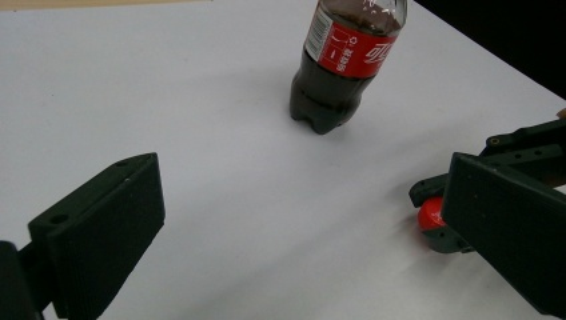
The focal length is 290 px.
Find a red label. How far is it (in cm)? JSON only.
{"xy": [349, 51], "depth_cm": 19.6}
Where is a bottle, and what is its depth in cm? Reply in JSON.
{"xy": [357, 26], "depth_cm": 18.7}
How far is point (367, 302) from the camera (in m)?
0.180
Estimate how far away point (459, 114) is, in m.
0.339
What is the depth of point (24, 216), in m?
0.165
